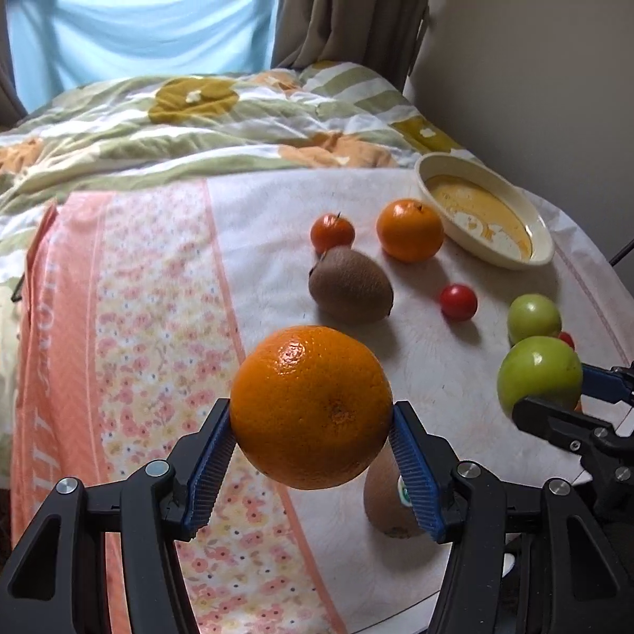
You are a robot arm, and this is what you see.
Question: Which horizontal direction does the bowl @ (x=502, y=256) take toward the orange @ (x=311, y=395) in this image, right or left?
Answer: left

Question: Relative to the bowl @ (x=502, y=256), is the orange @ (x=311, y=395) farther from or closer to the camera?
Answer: closer

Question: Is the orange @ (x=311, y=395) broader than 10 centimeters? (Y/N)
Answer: N

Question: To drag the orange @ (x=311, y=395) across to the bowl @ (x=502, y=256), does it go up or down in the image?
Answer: up

